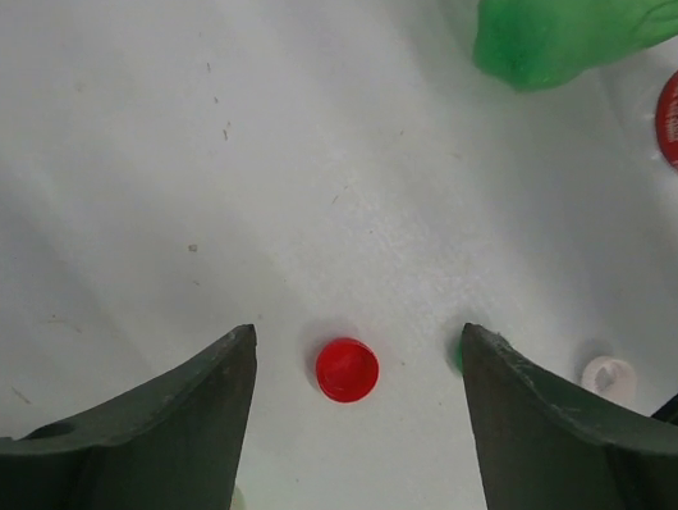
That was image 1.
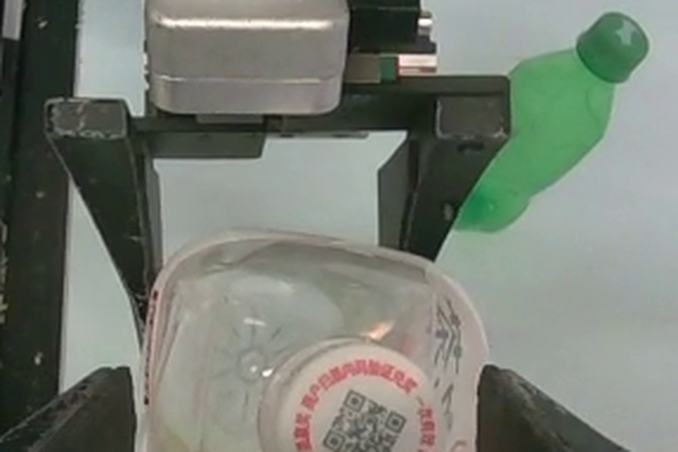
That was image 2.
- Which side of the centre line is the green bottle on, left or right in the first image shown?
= right
